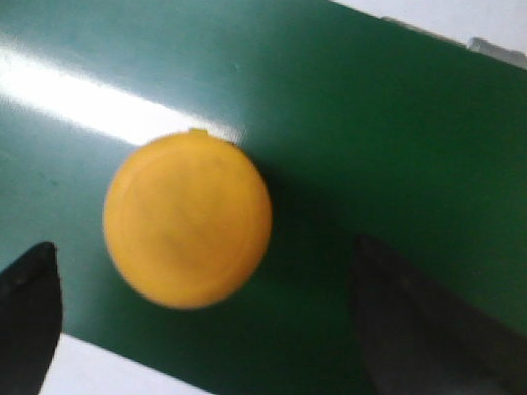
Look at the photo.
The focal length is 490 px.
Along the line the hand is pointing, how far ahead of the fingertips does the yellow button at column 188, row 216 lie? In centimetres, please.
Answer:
1.7 cm
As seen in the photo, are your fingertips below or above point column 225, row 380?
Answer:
above
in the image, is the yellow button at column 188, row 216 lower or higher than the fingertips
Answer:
higher
